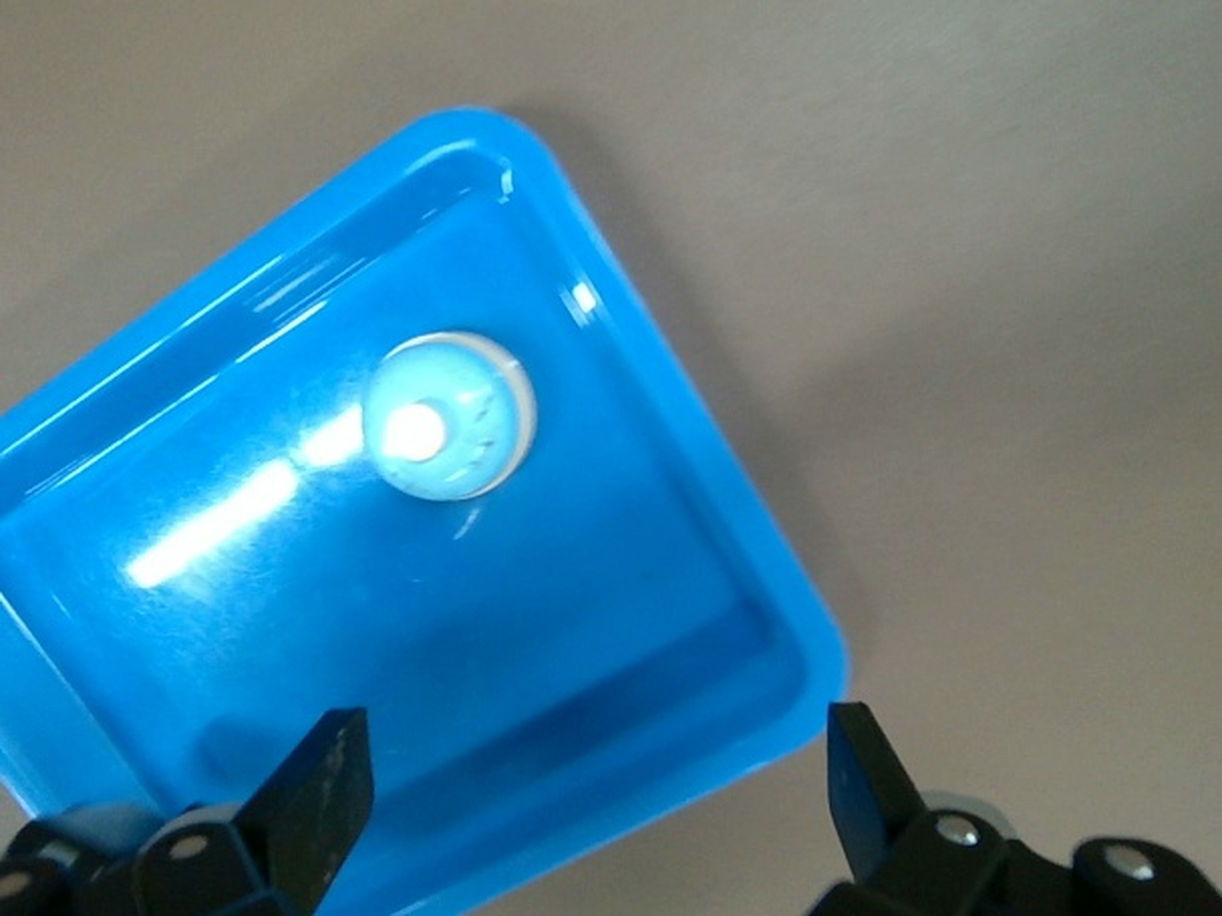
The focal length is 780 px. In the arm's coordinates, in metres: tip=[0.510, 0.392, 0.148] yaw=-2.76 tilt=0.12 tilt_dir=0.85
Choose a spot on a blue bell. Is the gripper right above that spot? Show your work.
Blue bell: pixel (451, 417)
Spot straight below the gripper: (659, 522)
Offset right in the image ≈ -0.068 m
Offset up in the image ≈ 0.048 m
Image right, in the arm's axes = (cos(yaw), sin(yaw)) = (cos(-2.76), sin(-2.76)) = (-0.928, -0.372)
Image up, in the arm's axes = (-sin(yaw), cos(yaw)) = (0.372, -0.928)
Move = offset right × image right + offset up × image up = -0.068 × (-0.928, -0.372) + 0.048 × (0.372, -0.928) = (0.081, -0.019) m
New position = tip + move = (0.510, 0.392) + (0.081, -0.019) = (0.591, 0.373) m
Length of the move = √(0.081² + (-0.019)²) = 0.083 m
Lined up (within 0.02 m)? 0.083 ≥ 0.02, so no
